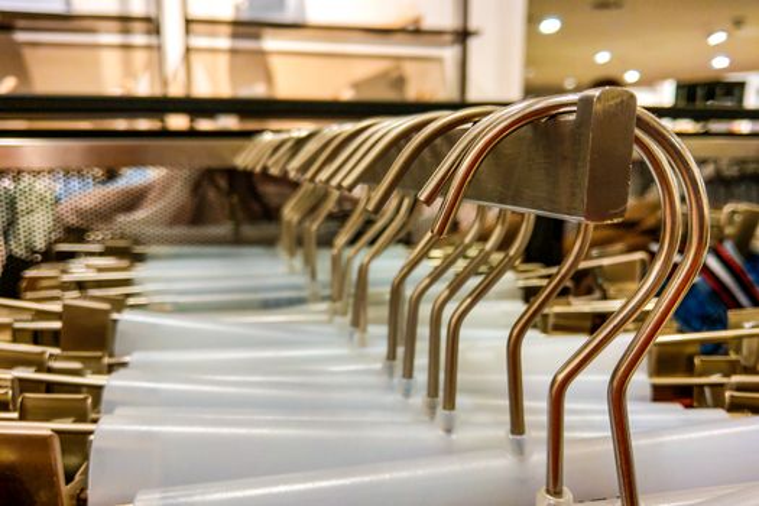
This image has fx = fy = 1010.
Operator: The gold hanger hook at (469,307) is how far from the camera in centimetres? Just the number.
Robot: 34.1
